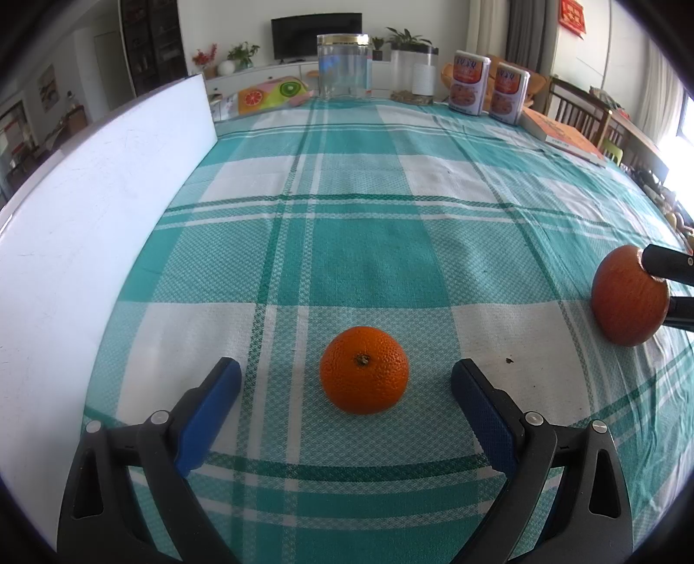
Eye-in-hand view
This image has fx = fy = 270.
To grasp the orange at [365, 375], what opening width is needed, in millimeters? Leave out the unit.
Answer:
33
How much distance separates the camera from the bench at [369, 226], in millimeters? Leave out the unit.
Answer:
170
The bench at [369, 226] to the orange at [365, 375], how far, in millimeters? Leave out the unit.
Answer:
108
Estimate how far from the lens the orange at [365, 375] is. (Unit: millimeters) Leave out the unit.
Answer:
89
